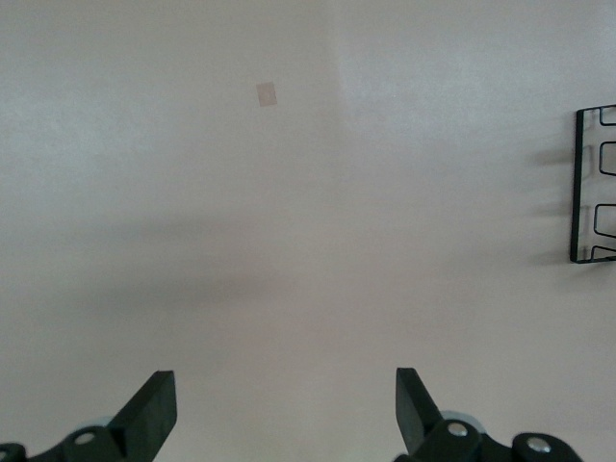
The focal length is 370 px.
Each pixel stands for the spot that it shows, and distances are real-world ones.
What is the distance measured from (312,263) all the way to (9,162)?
451 millimetres

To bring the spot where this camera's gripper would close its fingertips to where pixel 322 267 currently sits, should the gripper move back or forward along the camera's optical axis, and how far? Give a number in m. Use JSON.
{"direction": "forward", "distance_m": 0.397}

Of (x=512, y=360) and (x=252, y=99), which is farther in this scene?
(x=512, y=360)

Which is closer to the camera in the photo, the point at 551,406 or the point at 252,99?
the point at 252,99

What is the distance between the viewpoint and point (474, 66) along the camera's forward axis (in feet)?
1.655

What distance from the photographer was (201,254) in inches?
21.77

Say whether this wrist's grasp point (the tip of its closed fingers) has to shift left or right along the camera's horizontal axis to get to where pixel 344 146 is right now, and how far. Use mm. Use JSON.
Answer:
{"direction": "right", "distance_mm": 57}

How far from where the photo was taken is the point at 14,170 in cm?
52.1

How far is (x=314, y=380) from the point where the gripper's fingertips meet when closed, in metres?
0.470

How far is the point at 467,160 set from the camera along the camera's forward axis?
53.1 cm

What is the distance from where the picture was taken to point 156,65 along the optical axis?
49.6 centimetres

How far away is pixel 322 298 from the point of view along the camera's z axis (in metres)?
0.572

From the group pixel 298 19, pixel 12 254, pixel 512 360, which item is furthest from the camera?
pixel 512 360

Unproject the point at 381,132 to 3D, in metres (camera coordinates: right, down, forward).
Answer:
(0.099, -0.144, 0.520)

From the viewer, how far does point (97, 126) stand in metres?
0.511

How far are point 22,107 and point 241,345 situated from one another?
1.492ft

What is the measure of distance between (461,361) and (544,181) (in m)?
0.305

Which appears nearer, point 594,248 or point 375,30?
point 375,30

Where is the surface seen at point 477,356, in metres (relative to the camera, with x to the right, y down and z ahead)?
(0.269, 0.196, 0.598)

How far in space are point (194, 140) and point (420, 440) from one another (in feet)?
1.599

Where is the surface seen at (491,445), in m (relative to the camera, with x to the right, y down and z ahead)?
(0.051, 0.059, 0.104)

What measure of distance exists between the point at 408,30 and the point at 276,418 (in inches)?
24.31

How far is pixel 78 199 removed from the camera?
532mm

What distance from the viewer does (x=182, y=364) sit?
590 millimetres

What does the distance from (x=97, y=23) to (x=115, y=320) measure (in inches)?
16.46

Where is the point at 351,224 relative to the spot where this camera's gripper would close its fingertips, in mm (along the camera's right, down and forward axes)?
(70, -78, 384)

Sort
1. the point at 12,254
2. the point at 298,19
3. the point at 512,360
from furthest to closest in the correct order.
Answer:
the point at 512,360
the point at 12,254
the point at 298,19
